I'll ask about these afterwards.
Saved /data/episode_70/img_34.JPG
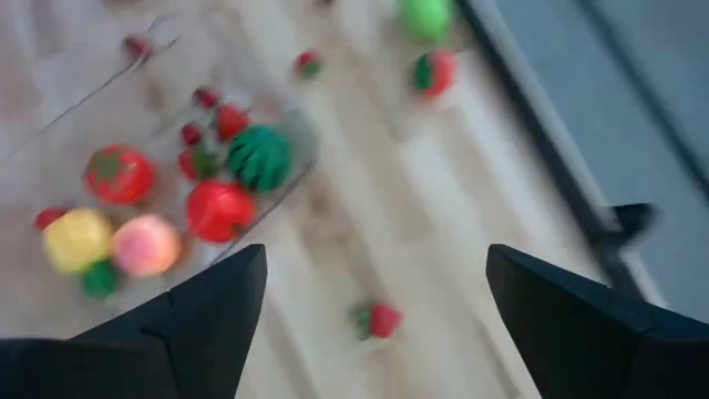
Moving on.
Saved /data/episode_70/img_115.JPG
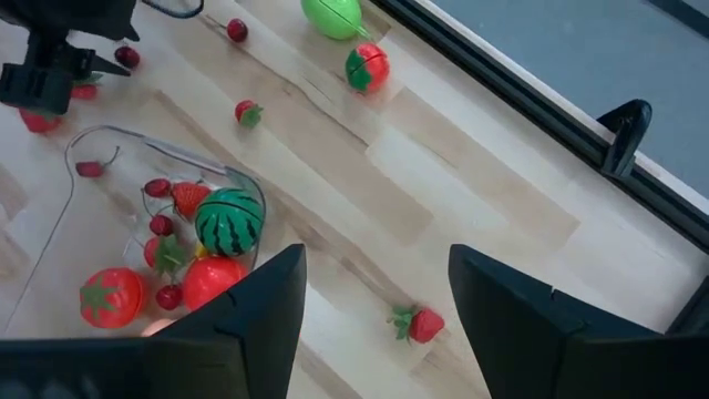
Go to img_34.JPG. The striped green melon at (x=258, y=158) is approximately 54 mm in width.
